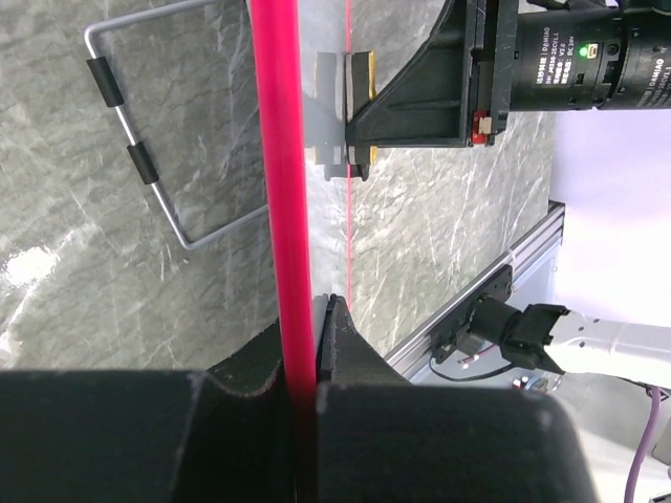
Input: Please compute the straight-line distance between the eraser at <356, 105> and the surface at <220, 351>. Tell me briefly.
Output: Roughly 0.237 meters in a straight line.
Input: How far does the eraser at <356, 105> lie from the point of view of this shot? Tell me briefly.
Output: Maybe 0.267 meters.
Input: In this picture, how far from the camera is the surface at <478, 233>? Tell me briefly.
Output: It's 0.587 meters away.
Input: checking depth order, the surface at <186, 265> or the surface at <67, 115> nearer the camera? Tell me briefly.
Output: That would be the surface at <67, 115>.
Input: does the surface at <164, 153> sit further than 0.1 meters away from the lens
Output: Yes.
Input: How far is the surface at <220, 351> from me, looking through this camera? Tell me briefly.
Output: The camera is 0.362 meters from the surface at <220, 351>.
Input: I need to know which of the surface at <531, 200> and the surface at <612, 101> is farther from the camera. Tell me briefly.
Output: The surface at <531, 200> is the more distant one.
